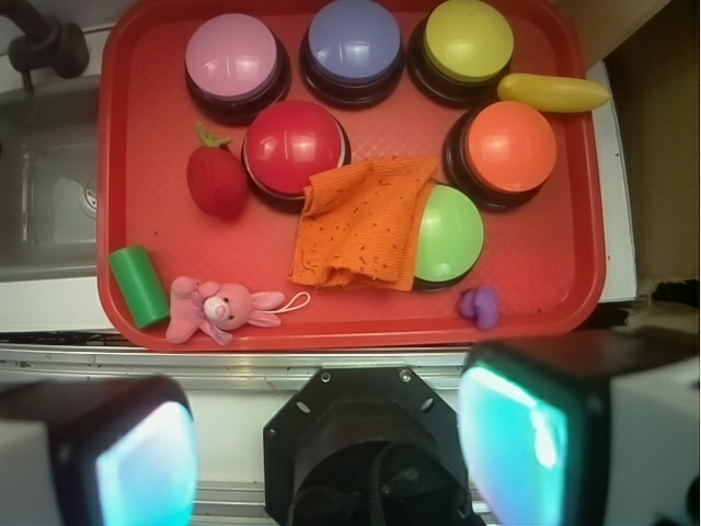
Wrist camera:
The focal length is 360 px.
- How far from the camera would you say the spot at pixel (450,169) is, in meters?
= 0.283
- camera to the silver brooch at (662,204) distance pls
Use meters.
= No silver brooch in view
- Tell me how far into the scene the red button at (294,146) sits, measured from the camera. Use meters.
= 0.253
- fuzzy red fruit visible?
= Yes
